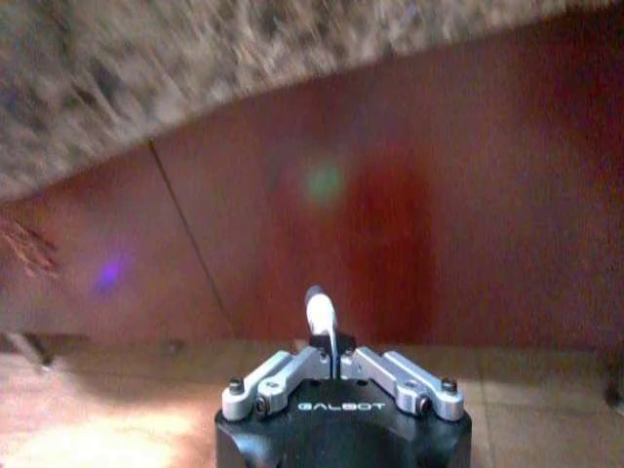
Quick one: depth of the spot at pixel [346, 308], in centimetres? 54.9 centimetres
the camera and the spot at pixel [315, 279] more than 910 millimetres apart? no
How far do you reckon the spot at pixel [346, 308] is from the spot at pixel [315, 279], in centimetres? 6.9 centimetres
